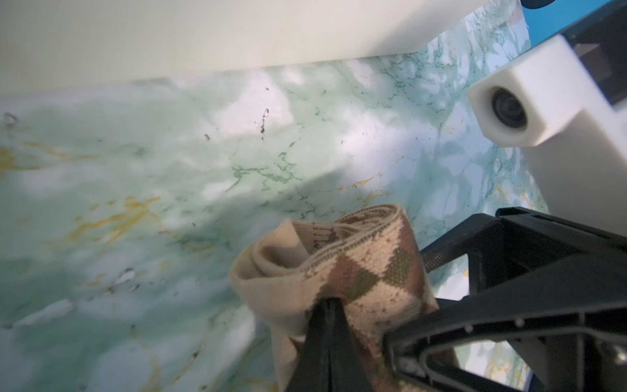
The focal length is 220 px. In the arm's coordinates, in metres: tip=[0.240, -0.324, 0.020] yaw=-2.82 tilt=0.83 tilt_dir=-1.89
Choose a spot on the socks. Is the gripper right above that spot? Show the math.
Socks: pixel (368, 271)
Going straight down, the gripper lands at: (324, 308)
Offset right in the picture ~ 0.003 m
Offset up in the picture ~ 0.017 m
Picture right, in the arm's axes = (cos(yaw), sin(yaw)) = (cos(-2.82), sin(-2.82)) = (-0.949, -0.316)
Picture up, in the arm's axes = (-sin(yaw), cos(yaw)) = (0.316, -0.949)
Move = offset right * picture right + offset up * picture up = 0.003 * (-0.949, -0.316) + 0.017 * (0.316, -0.949) = (0.003, -0.017) m
Goal = tip + move = (0.240, -0.324) + (0.003, -0.017) = (0.243, -0.341) m
Distance to move = sqrt(0.003**2 + (-0.017)**2) = 0.017 m
Lined up (within 0.02 m)? 0.017 < 0.02, so yes
